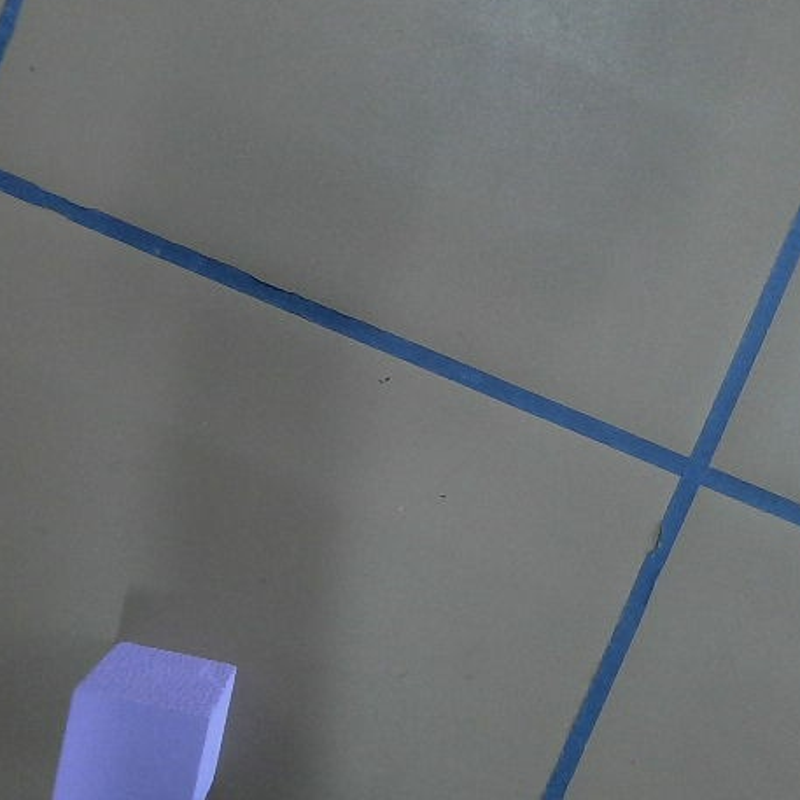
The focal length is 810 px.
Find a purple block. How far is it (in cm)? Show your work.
Location: (142, 739)
Edges: (68, 716), (219, 747)
Span in the image = sqrt((219 - 68)^2 + (747 - 716)^2) = 154 px
Physical span: about 6.7 cm
Depth = focal length * physical span / span in the image = 810 * 6.7 / 154 = 35.2 cm
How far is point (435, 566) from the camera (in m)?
0.403
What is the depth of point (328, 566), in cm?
40.3
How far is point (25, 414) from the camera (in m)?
0.403
